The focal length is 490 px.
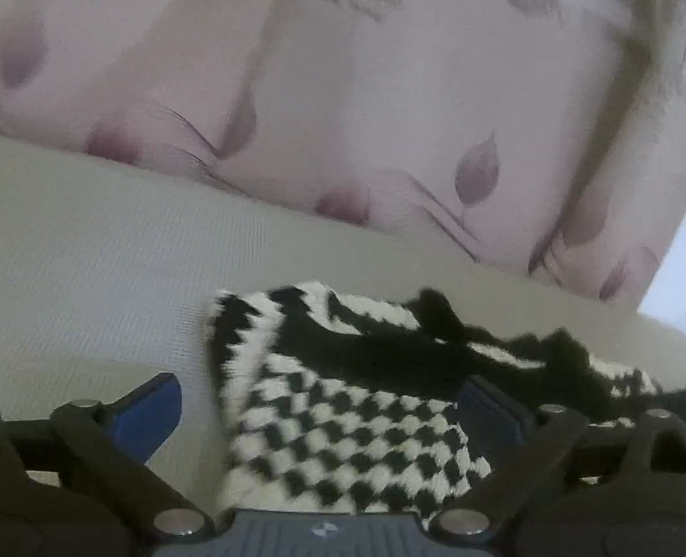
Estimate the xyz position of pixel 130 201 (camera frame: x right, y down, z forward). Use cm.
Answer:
(-18.4, -6.6, 39.5)

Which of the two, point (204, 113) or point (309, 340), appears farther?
point (204, 113)

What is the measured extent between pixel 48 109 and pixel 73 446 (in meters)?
0.47

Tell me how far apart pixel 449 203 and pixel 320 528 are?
52.9 centimetres

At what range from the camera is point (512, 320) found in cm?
46.8

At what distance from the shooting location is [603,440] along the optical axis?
0.09 m

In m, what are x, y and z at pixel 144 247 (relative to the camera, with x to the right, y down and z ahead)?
(-0.145, -0.022, 0.339)

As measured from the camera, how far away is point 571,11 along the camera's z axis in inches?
17.85

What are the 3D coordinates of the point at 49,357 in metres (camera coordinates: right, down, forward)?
(-0.145, 0.041, 0.211)

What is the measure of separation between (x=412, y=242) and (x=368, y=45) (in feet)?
0.74

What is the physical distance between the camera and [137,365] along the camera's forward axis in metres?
0.23

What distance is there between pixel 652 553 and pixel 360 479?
0.585 feet

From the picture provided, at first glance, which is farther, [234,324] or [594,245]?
[594,245]

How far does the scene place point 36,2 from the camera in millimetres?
353

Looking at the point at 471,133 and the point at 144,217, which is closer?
the point at 144,217

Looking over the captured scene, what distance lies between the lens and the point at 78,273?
28.1 cm

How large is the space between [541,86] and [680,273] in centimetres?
45.9

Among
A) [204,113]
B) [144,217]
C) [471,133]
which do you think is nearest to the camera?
[144,217]

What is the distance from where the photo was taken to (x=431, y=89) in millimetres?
477

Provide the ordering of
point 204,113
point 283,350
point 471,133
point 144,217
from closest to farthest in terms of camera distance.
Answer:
point 283,350
point 144,217
point 204,113
point 471,133

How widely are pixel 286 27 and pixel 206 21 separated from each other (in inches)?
3.08

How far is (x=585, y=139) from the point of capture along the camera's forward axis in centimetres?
54.0

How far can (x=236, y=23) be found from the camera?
0.40 metres
